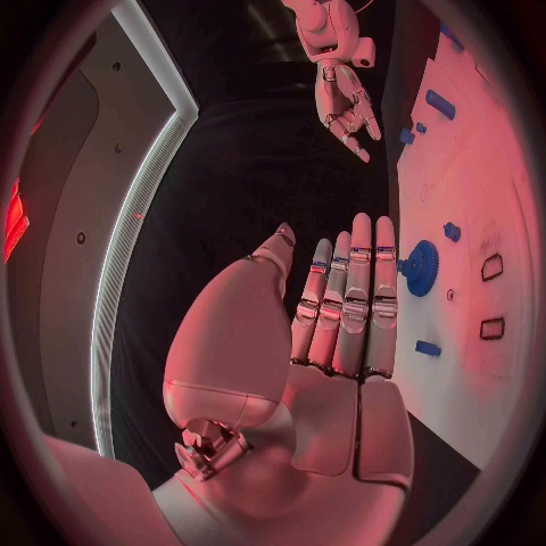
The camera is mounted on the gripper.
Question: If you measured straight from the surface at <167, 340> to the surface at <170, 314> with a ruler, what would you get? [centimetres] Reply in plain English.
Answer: approx 11.7 cm

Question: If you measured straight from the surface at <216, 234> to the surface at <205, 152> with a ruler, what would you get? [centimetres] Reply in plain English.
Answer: approx 58.7 cm

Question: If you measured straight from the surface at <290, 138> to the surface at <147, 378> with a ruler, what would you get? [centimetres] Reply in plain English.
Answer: approx 141.2 cm

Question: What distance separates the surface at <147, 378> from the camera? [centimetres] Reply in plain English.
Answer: 68.3 cm, roughly.

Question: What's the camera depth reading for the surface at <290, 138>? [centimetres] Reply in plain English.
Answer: Somewhere near 71.8 cm.

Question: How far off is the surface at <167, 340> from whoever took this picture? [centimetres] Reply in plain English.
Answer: That's 69.2 cm.

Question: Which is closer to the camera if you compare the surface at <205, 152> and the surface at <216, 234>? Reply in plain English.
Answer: Should be the surface at <216, 234>.

